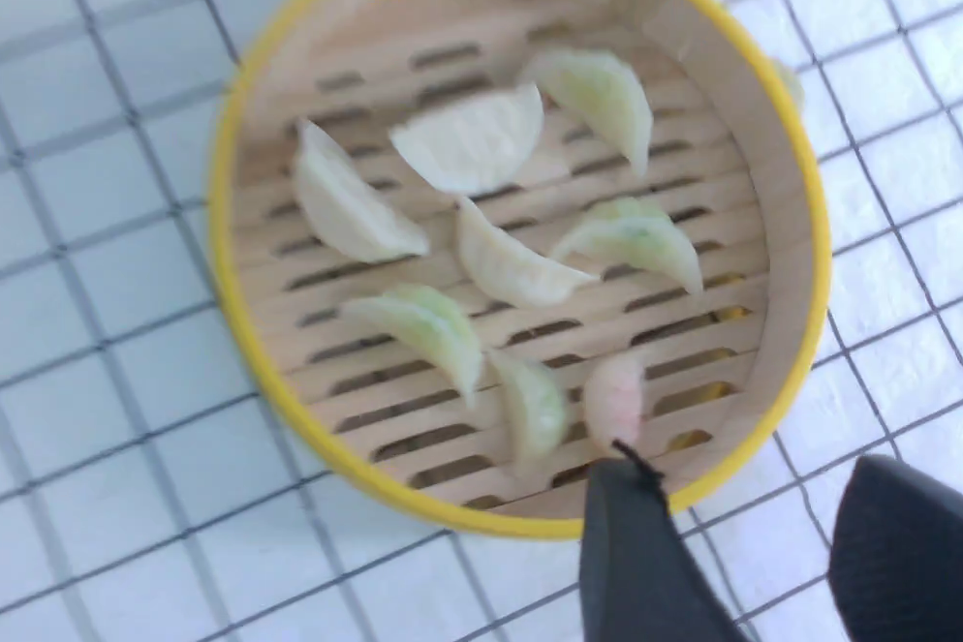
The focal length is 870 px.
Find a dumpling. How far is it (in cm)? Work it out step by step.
Position in the image: (357, 224)
Endpoints: (316, 235), (367, 184)
Apparent size = sqrt((367 - 316)**2 + (235 - 184)**2) = 72 px
Physical size ~ 2.7 cm
Depth = focal length * physical size / apparent size = 870 * 2.7 / 72 = 32.6 cm
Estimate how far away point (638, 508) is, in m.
0.098
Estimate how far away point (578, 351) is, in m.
0.334
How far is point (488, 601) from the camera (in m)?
0.355
